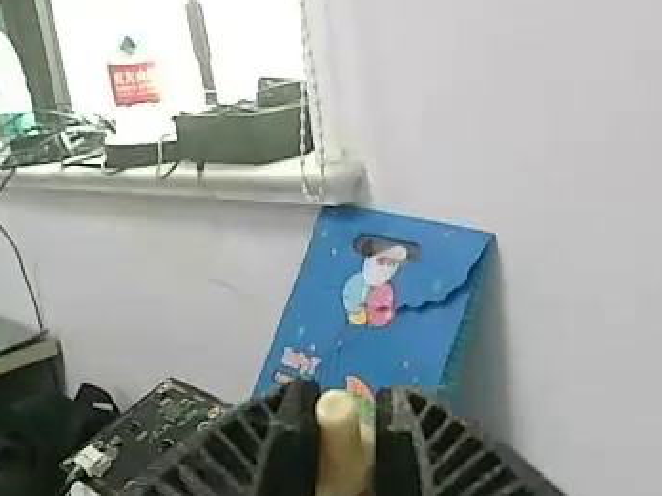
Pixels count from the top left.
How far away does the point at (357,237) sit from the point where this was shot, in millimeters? about 740 mm
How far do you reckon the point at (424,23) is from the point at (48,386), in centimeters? about 101.2 cm
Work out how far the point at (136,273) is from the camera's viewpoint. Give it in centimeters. about 112.5 cm
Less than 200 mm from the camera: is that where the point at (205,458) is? yes
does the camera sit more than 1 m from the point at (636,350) no
